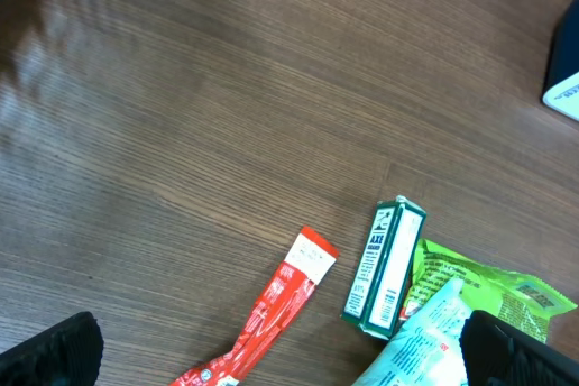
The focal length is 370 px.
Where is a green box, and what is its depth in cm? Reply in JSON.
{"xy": [376, 296], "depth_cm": 24.9}
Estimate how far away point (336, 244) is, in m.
0.283
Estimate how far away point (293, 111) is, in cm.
28.5
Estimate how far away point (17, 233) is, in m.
0.227
